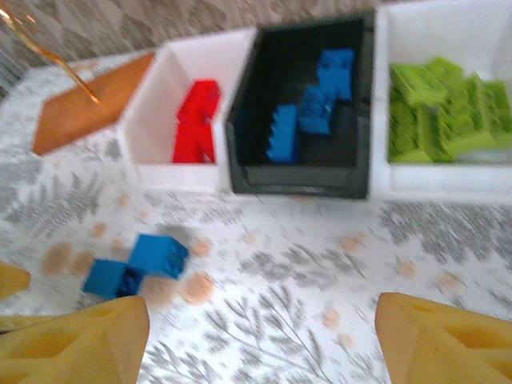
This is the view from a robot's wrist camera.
An arrow drawn on the photo from the lime green lego at pixel (418, 86) to the blue lego at pixel (334, 63) points which way horizontally, right or left? left
After mirroring the image top-to-bottom, is the blue lego at pixel (334, 63) on the right or left side? right
